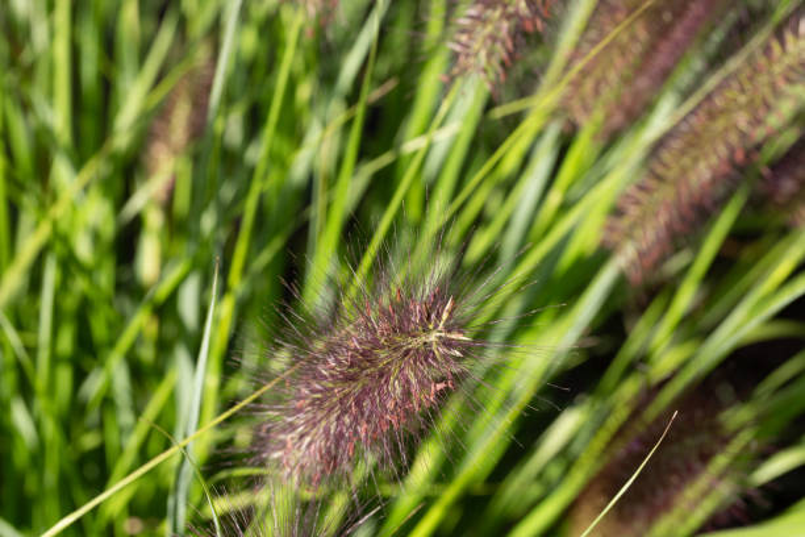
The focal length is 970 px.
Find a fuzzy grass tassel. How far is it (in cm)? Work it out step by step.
Pixel: (371, 371)
Opposite edges: (276, 463), (466, 277)
Size in pixels = √((466 − 276)² + (463 − 277)²) = 266 px
Real size ≈ 7.7 cm
Depth = focal length × real size ÷ size in pixels = 970 × 7.7 ÷ 266 = 28.1 cm
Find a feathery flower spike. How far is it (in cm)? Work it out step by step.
Pixel: (708, 153)
Opposite edges: (621, 258), (803, 8)
Size in pixels = √((803 − 621)² + (258 − 8)²) = 309 px
Real size ≈ 11.5 cm
Depth = focal length × real size ÷ size in pixels = 970 × 11.5 ÷ 309 = 36.1 cm
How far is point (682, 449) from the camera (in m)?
0.356
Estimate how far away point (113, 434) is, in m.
0.375
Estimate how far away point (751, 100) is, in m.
0.344
